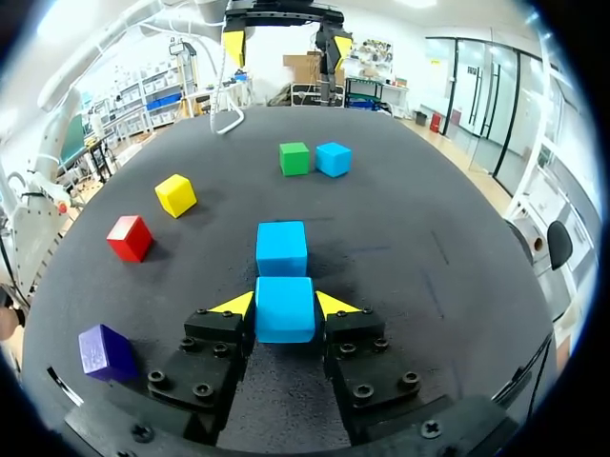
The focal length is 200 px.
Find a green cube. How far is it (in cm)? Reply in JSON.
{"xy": [293, 152], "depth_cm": 21.7}
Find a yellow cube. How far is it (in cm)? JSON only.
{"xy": [174, 192], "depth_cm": 17.0}
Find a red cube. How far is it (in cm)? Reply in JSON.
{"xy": [130, 238], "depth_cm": 12.8}
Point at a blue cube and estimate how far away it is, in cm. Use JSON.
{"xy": [284, 299], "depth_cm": 9.2}
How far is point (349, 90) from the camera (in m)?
3.16
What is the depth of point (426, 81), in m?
2.99
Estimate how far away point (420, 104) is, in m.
3.39
